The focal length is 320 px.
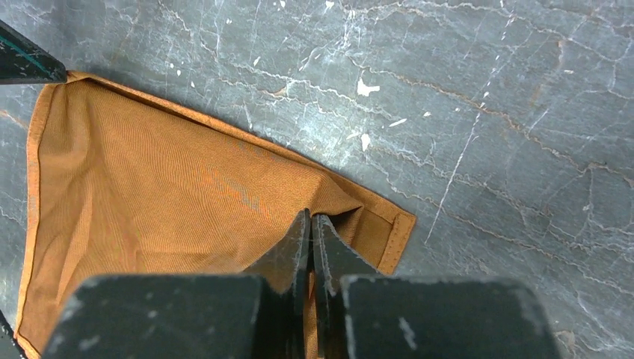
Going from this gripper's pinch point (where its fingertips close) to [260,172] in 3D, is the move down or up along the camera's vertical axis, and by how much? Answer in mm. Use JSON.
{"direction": "up", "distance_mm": 21}

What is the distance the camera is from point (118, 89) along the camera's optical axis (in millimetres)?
211

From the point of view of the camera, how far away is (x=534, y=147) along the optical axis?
13.0 cm

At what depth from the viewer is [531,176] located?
0.131m

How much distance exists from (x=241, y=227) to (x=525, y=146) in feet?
0.469

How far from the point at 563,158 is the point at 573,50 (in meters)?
0.041

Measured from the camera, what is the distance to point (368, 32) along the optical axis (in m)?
0.152

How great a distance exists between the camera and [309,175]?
0.163 m

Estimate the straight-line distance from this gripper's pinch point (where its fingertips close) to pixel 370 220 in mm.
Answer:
29

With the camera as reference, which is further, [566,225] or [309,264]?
[566,225]

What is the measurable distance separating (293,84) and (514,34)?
0.329 ft

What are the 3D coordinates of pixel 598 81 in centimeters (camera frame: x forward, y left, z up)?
(12.1, -10.7, 3.7)

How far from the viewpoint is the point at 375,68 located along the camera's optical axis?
0.152m

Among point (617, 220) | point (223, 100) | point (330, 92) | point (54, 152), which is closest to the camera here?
point (617, 220)

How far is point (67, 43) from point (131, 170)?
116mm

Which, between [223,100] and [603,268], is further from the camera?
[223,100]

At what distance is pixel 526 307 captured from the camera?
32 millimetres

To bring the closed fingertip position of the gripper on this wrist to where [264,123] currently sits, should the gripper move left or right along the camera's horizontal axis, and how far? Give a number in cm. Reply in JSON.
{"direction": "left", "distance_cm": 2.6}

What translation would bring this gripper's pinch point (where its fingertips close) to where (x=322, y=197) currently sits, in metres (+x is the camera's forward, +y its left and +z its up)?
(0.010, -0.005, 0.009)

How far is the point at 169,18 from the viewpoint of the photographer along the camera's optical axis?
197mm

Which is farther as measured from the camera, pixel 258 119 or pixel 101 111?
pixel 101 111

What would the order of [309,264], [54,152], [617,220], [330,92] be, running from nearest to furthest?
[309,264]
[617,220]
[330,92]
[54,152]

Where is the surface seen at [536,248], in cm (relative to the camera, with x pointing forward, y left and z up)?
(13.2, -9.1, -2.8)

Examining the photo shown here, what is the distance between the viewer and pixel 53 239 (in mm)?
251

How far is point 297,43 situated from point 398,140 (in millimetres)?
72

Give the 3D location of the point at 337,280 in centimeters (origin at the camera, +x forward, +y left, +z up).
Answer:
(7.4, -0.5, -2.3)
